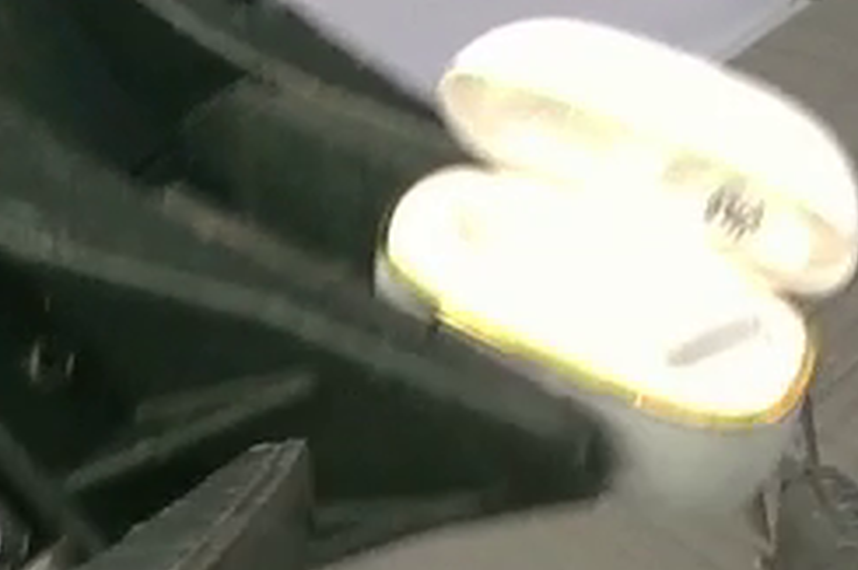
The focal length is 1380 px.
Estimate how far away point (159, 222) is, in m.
0.165
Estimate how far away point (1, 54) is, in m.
0.190
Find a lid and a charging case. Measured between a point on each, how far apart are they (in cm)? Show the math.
Lid: pixel (576, 103), depth: about 15.3 cm
Charging case: pixel (639, 232), depth: about 15.3 cm
Gap across the image: about 1.6 cm
Depth gap = 15.3 - 15.3 = 0.0 cm
Distance = sqrt(gap across the image^2 + depth gap^2) = sqrt(1.6^2 + 0.0^2) = 1.6 cm
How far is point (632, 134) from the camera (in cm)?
15.2
